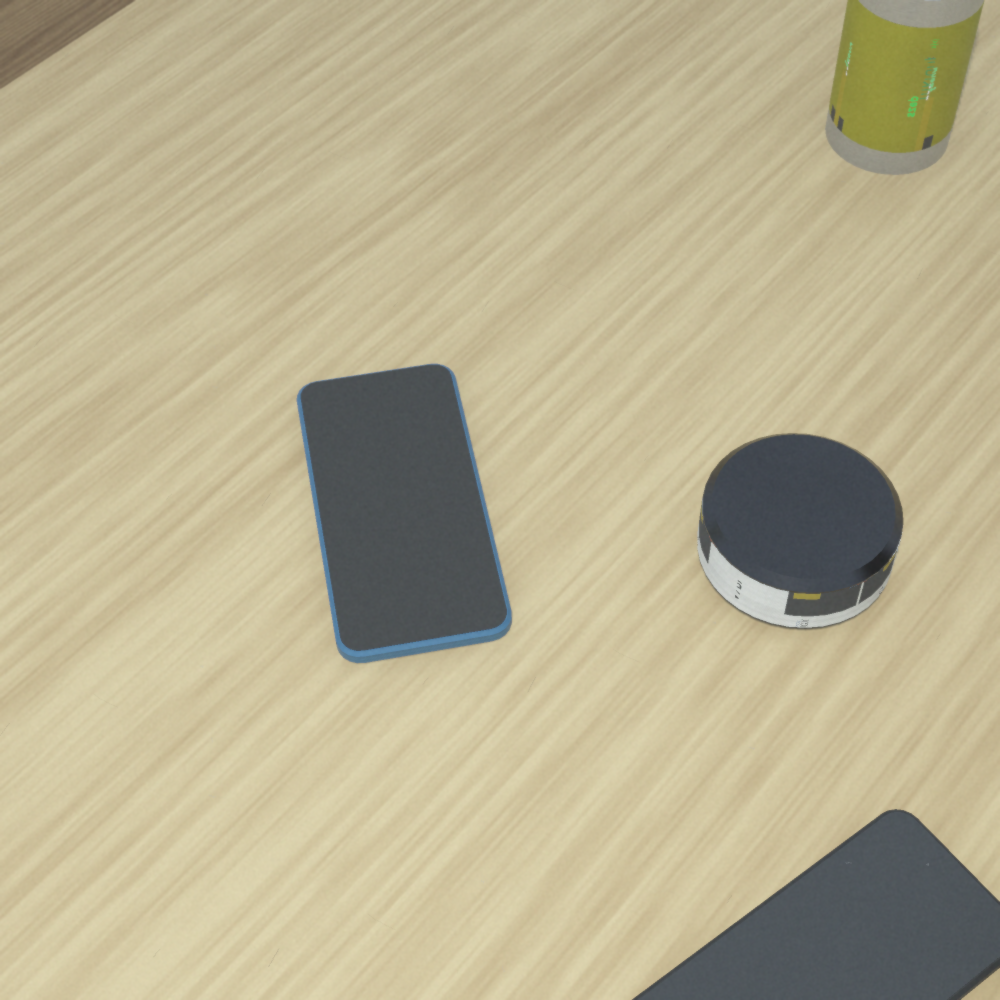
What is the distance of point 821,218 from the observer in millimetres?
890

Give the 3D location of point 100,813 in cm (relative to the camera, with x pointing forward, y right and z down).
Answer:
(68.9, -15.8, 12.4)

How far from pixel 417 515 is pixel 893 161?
0.331m

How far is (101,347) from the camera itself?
2.760 feet

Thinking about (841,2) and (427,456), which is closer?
(427,456)

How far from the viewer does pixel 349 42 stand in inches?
38.63

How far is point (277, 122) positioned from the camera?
0.940 m

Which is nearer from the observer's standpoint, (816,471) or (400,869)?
(400,869)

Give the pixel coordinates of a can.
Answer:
(799, 530)

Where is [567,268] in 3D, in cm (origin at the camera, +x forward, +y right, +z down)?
(87.0, 3.4, -11.6)

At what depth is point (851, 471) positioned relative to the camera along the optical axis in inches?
29.34

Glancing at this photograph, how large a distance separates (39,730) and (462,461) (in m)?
0.218

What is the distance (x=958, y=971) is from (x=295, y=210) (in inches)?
19.57

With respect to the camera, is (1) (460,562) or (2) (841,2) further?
(2) (841,2)

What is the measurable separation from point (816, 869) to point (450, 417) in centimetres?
26.8

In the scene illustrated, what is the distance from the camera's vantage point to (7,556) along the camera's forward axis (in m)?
0.766

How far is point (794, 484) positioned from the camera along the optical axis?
74.1cm

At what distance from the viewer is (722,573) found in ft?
2.404
